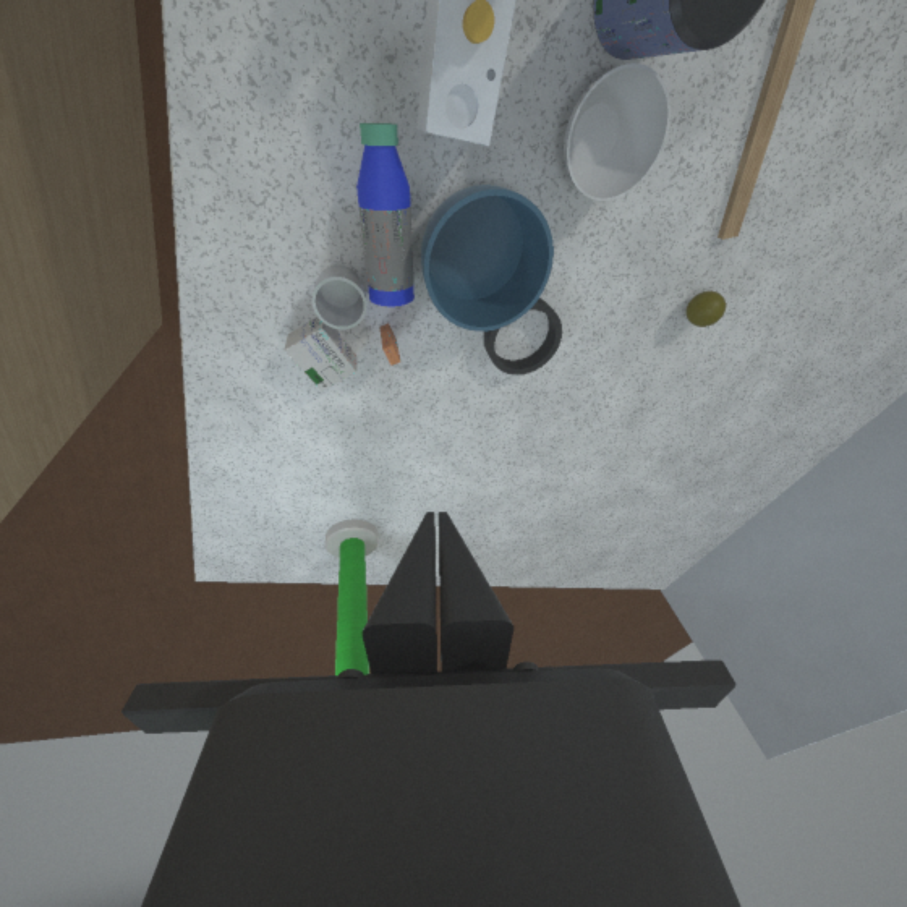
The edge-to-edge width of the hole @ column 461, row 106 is 25 mm.
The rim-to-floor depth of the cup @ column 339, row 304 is 43 mm.
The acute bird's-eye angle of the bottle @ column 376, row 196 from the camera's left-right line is 88°.
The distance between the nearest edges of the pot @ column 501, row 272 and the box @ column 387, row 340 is 59 mm.
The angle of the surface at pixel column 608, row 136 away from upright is 88°.
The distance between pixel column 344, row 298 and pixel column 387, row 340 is 65 mm.
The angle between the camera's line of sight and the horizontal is 47°.
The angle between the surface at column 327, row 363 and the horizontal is 0°.
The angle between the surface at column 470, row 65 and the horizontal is 0°.
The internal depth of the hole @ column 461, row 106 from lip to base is 6 mm.
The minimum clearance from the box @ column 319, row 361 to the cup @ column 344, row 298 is 8 mm.
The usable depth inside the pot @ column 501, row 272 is 58 mm.
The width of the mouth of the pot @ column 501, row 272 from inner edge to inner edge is 116 mm.
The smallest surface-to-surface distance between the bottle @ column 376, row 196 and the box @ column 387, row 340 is 36 mm.
